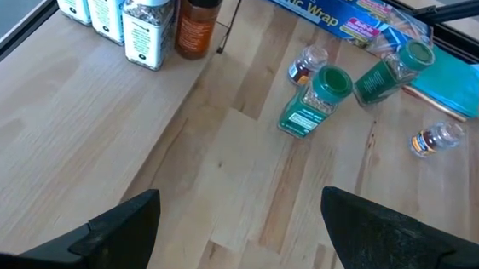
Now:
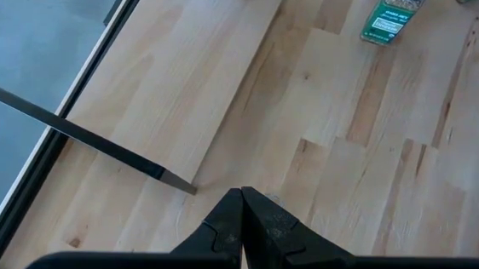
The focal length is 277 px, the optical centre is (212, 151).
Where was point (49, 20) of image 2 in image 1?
out of view
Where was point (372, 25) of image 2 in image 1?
[289, 118]
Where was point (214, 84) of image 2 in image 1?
[103, 170]
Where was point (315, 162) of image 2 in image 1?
out of view
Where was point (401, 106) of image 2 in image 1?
[315, 206]
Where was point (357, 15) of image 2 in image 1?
[275, 102]
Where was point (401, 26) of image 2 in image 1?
[315, 125]
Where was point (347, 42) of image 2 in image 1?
[264, 130]
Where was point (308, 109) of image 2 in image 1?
[219, 203]
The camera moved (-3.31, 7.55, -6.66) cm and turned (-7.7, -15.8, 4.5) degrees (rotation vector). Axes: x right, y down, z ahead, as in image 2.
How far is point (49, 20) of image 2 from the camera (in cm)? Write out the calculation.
Match in image 1: out of view, so can't triangulate
Depth ≈ 144.8 cm
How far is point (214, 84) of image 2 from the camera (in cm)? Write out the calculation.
Match in image 1: (103, 170)
Lens distortion: small
Without the rotation = (103, 170) rotated by (7.7, 15.8, -4.5) degrees = (185, 138)
Disparity in y = 138 - 84 = 54 px
Pixels from centre = 138 - 151 = -13 px
Depth = (focal length · move down - pixels from centre · move ahead) / disparity = (277 · 7.55 - (-13) · (-6.66)) / 54 = (2091.35 - 86.58) / 54 = 2004.77 / 54 = 37.1 cm
